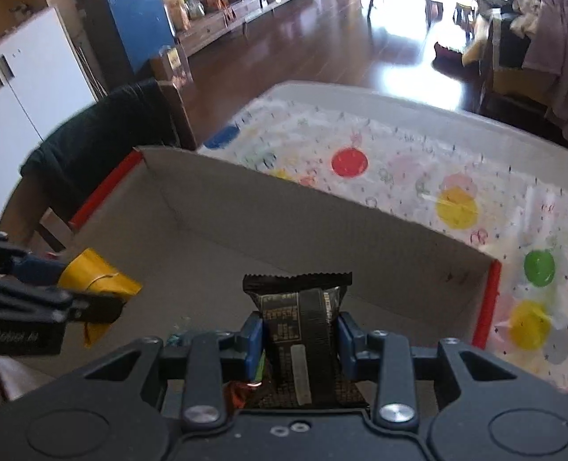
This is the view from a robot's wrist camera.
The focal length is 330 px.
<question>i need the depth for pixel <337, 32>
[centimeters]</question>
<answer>250.8 cm.</answer>
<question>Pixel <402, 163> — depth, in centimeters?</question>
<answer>35.7 cm.</answer>
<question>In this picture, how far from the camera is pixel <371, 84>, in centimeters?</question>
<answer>188.8 cm.</answer>
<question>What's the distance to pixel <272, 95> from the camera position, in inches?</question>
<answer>18.9 in.</answer>
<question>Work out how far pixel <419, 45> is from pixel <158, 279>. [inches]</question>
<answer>109.5 in.</answer>
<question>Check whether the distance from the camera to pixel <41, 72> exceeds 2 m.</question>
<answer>No.</answer>
